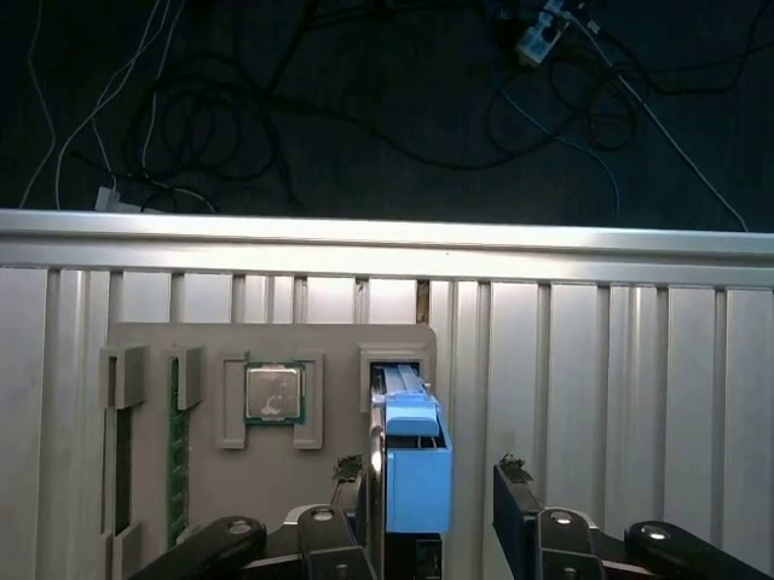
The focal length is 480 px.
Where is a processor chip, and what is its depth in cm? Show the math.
Position in the image: (275, 386)
Edge pixels: (274, 364), (274, 423)
Apparent size = 423 − 364 = 59 px
Physical size ≈ 3.6 cm
Distance from the camera = focal length × physical size ÷ apparent size = 480 × 3.6 ÷ 59 = 29.3 cm
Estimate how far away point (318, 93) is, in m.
1.133
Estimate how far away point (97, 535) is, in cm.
30.1
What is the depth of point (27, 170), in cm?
115.4
